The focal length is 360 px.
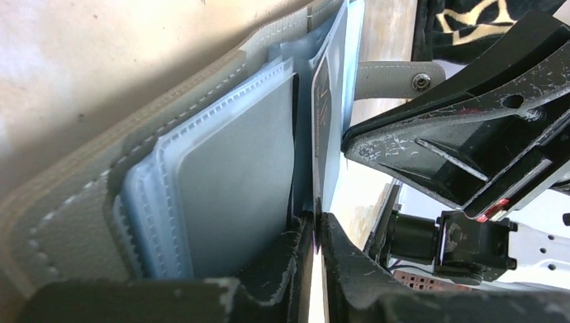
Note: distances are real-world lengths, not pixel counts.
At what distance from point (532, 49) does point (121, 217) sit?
0.193 m

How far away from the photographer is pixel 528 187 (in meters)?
0.181

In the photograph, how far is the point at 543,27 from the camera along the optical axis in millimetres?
168

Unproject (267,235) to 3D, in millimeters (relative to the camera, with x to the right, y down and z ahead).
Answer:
(-5, 23, 110)

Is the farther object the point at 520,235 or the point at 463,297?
the point at 520,235

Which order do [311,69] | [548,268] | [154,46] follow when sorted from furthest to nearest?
[548,268], [311,69], [154,46]

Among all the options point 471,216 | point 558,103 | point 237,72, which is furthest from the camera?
point 471,216

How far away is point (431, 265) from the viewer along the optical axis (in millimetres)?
450

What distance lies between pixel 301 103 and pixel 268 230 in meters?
0.040

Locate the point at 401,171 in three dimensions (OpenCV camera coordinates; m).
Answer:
(0.064, 0.005, 0.190)

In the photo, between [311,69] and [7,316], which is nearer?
[7,316]

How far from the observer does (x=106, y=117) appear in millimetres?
54

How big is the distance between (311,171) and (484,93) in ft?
0.350

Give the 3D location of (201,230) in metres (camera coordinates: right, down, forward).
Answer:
(-0.017, 0.015, 0.076)

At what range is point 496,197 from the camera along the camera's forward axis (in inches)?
7.21

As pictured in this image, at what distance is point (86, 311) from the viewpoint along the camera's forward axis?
0.107ft

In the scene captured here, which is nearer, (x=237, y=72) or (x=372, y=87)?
(x=237, y=72)

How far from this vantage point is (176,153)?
6.4cm

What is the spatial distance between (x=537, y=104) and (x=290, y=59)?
0.414 ft

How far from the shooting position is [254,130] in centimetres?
8.8

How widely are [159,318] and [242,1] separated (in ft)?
0.223

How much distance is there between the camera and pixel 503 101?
0.160 m
